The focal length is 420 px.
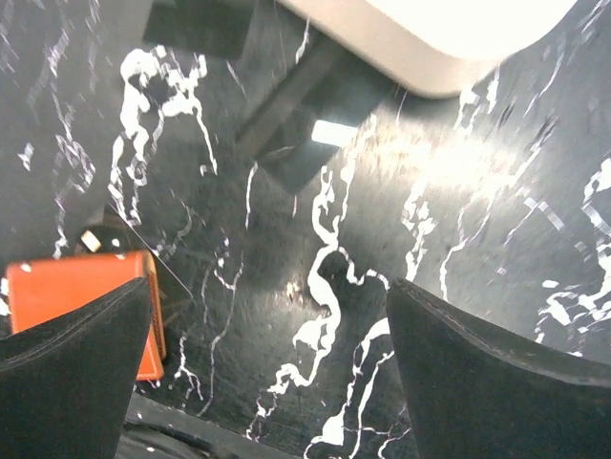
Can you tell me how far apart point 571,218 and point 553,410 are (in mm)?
201

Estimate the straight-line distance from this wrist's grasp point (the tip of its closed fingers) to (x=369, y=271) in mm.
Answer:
109

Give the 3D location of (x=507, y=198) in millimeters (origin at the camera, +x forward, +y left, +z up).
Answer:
(234, -110, 17)

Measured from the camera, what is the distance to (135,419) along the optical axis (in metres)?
0.272

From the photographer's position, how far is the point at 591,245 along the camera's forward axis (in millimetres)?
231

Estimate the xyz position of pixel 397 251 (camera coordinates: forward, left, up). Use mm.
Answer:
(243, -52, -13)

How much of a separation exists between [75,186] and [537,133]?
0.915 feet

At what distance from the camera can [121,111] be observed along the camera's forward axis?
0.256 m

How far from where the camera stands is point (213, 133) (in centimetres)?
25.0

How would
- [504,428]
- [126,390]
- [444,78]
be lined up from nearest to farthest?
[504,428], [126,390], [444,78]

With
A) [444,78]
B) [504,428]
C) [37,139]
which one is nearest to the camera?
[504,428]

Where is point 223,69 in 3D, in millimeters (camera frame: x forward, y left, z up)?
(247, 50, 97)

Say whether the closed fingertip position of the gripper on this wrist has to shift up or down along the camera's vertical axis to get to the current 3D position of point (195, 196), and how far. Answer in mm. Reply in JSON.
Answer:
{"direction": "up", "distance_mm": 41}

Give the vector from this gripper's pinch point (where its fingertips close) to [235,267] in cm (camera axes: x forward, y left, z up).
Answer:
(10.6, 3.0, -0.3)

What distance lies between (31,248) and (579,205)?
337 millimetres

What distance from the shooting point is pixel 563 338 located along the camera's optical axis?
23.6cm

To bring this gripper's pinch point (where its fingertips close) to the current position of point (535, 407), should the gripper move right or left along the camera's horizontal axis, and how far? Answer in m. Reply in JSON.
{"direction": "right", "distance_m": 0.050}

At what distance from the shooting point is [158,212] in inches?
10.13

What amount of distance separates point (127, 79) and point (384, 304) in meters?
0.211

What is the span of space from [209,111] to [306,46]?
0.069m

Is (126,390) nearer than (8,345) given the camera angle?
No

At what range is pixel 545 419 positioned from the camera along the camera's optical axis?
0.065 meters

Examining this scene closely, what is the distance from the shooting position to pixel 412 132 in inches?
9.35

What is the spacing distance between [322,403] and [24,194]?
0.792 feet

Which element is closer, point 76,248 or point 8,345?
point 8,345

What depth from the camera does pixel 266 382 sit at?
10.11 inches

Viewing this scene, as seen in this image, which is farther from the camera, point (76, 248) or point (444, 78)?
point (76, 248)
